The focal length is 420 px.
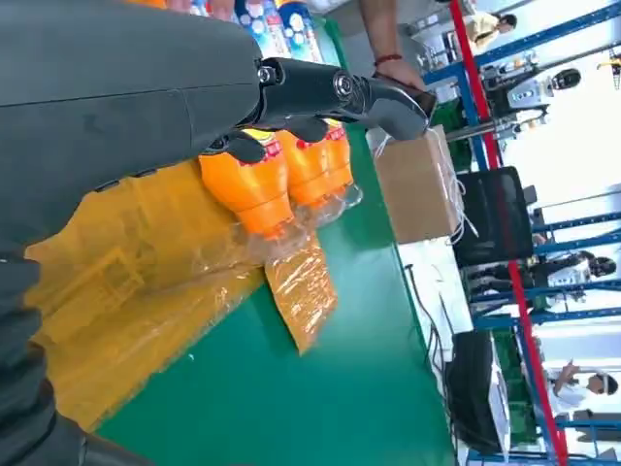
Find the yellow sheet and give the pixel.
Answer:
[126,302]

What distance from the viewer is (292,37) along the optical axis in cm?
48.5

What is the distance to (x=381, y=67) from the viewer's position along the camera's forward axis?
2.990 feet

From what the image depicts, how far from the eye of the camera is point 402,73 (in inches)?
35.60

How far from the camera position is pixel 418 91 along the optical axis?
0.889 metres

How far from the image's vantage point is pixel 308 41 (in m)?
0.499

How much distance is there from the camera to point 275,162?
376 mm
